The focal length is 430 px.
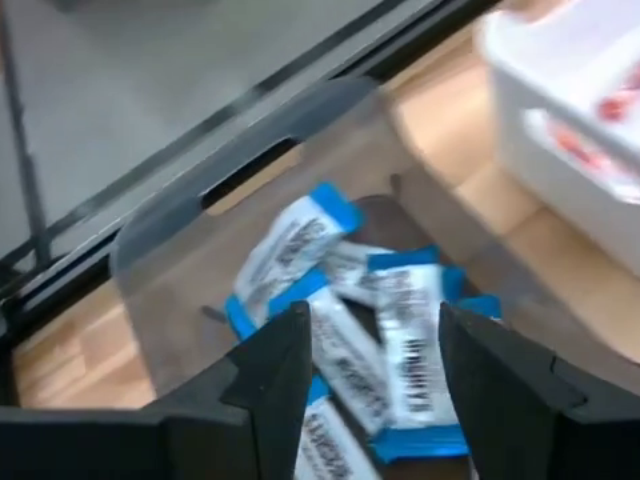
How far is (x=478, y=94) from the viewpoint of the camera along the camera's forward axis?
266 millimetres

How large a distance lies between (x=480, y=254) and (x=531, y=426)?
168 mm

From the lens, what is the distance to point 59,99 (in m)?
2.045

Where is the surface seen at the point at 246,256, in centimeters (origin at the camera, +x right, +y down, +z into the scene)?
(-4.0, 0.9, 23.6)

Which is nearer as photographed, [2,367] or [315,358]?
[315,358]

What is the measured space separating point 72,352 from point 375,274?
0.203 metres

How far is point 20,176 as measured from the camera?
186.6 cm

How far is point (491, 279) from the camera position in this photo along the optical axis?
214 mm

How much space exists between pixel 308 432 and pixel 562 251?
0.150 metres

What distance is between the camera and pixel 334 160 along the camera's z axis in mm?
228

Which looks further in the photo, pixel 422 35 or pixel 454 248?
pixel 422 35

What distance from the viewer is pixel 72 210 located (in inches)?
65.76

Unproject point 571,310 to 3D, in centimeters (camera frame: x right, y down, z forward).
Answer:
(11.8, 3.3, 19.6)

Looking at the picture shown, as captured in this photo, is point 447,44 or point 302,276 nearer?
point 302,276

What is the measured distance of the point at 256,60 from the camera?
172.3 centimetres

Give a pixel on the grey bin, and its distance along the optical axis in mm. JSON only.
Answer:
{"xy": [174, 240], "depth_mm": 218}

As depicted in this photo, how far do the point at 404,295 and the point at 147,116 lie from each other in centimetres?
182.6

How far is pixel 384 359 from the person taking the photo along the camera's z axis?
19.0cm
